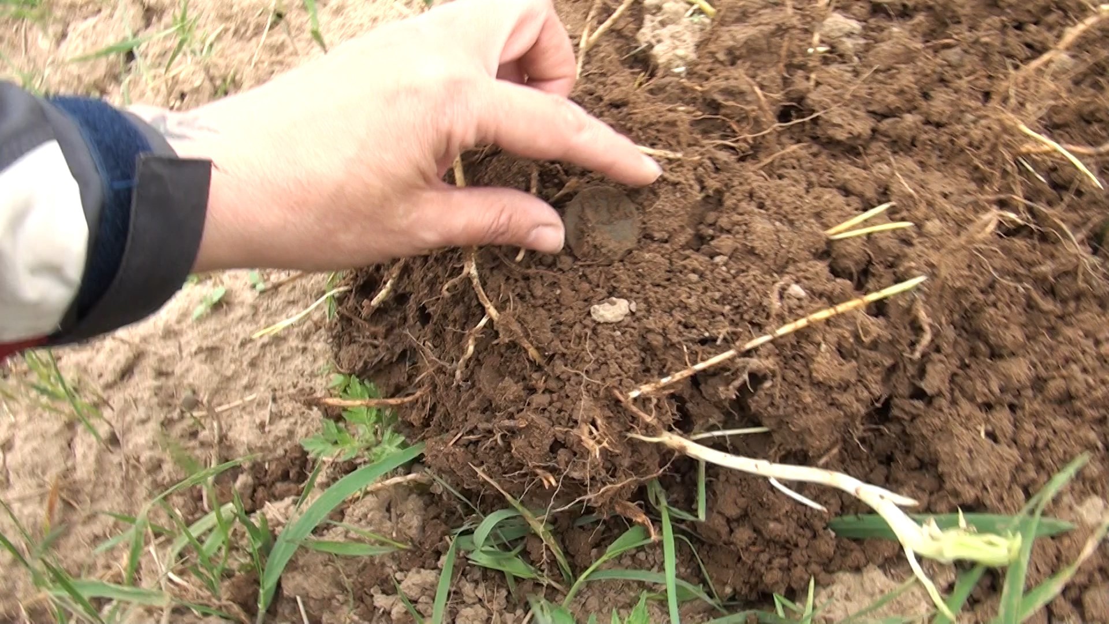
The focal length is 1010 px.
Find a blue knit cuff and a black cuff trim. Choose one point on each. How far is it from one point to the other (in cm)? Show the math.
Blue knit cuff: at (114, 184), depth ≈ 38.4 cm
Black cuff trim: at (152, 244), depth ≈ 38.8 cm
Difference in the image plane ≈ 2.6 cm
Depth difference = 38.8 − 38.4 = 0.4 cm
Total distance = √(difference in the image plane² + depth difference²) = √(2.6² + 0.4²) = 2.6 cm
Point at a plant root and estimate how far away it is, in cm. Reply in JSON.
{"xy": [870, 496], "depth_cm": 40.6}
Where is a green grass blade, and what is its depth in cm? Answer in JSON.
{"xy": [944, 522], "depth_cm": 42.7}
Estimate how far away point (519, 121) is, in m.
0.417
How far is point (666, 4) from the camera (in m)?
0.504
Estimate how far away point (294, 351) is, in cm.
57.6
